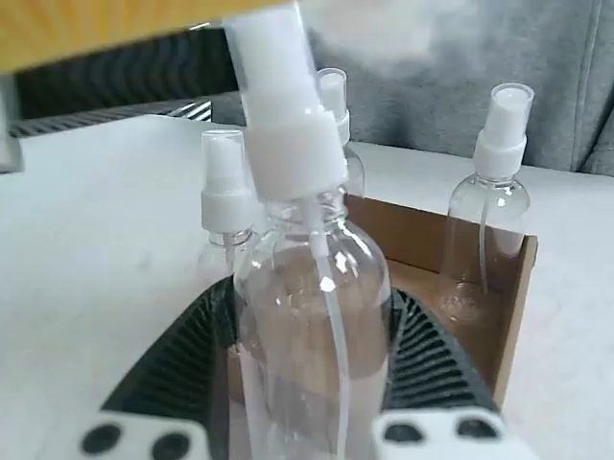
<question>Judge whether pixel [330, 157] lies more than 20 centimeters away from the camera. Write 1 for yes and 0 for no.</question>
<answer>0</answer>
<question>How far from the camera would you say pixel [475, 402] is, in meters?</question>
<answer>0.082</answer>
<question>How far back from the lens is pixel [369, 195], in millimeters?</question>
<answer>418</answer>
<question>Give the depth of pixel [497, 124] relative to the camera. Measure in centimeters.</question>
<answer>21.2</answer>
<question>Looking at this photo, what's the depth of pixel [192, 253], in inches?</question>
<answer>13.9</answer>
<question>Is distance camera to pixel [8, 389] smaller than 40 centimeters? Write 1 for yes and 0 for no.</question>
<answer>1</answer>
